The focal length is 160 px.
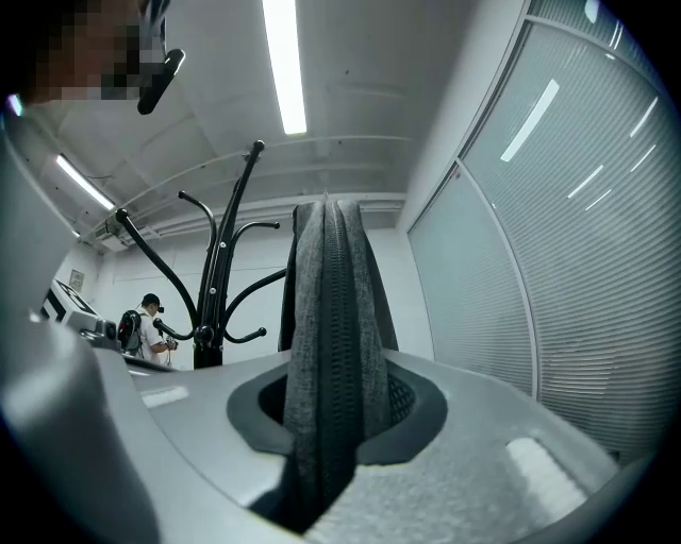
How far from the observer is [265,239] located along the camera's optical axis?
2170mm

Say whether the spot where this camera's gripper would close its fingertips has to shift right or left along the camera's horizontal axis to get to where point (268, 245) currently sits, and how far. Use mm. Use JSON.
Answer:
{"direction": "left", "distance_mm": 1011}

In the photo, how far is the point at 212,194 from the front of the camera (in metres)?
1.865

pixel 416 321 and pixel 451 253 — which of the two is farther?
pixel 416 321

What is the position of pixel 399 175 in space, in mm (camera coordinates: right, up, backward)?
(775, 1233, -1890)

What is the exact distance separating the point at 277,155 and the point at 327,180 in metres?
0.754

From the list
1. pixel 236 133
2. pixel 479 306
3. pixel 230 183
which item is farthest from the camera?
pixel 230 183

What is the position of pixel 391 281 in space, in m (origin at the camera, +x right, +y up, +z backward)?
(0.586, -0.147, -1.835)

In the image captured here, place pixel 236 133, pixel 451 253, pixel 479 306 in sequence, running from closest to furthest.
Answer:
1. pixel 479 306
2. pixel 451 253
3. pixel 236 133

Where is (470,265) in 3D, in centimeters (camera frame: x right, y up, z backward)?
(94.1, 2.5, -98.1)

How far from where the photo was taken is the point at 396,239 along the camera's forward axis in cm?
209.1

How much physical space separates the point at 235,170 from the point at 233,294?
1.714 metres

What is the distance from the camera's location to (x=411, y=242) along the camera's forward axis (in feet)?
6.197

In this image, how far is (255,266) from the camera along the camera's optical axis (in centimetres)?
201.8

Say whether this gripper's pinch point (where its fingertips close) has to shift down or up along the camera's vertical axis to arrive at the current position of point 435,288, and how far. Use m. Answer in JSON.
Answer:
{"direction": "down", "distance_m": 0.143}

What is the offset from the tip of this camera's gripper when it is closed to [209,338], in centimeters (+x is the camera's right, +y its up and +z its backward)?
(-20.8, -6.1, -10.0)

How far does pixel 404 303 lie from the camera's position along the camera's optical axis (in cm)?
169.6

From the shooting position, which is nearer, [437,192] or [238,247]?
[437,192]

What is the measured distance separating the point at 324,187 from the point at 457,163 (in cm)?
167.4

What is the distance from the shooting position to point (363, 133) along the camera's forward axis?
1.541 meters

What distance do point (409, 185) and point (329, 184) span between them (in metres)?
1.078

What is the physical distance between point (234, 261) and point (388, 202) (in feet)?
7.392

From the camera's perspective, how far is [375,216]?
2278 mm

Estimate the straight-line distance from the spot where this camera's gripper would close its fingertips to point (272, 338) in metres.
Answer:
1.908

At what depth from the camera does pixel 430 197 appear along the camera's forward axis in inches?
52.72

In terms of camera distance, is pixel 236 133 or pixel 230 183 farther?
pixel 230 183

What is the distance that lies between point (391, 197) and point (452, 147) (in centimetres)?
96.8
